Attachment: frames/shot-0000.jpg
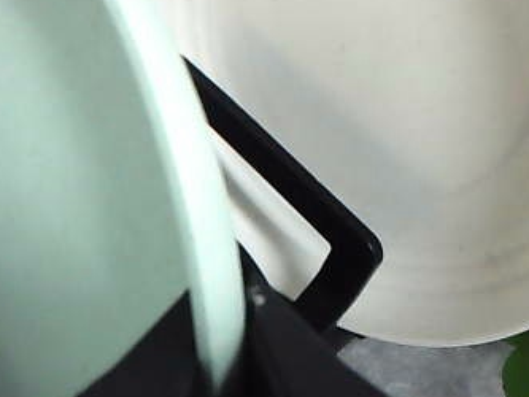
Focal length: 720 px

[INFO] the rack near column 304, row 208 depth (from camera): 25.7 cm
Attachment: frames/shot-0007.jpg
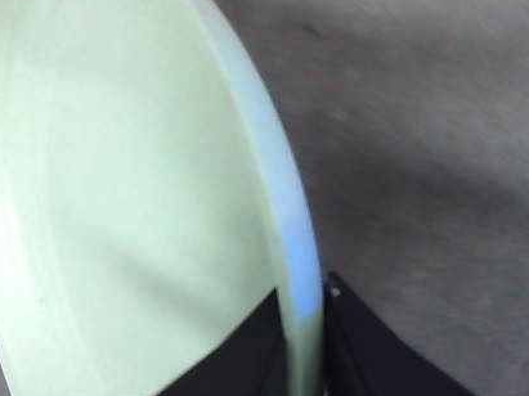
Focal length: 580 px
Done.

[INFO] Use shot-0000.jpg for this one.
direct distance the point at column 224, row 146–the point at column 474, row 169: 10.6 cm
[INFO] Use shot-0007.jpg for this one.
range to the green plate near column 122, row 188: 20.0 cm
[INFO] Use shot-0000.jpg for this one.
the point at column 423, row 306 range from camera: 25.5 cm
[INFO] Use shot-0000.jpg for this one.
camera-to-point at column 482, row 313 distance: 23.5 cm
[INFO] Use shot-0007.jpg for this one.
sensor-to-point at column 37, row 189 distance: 23.2 cm
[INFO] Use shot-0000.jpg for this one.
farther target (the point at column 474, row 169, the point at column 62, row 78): the point at column 474, row 169
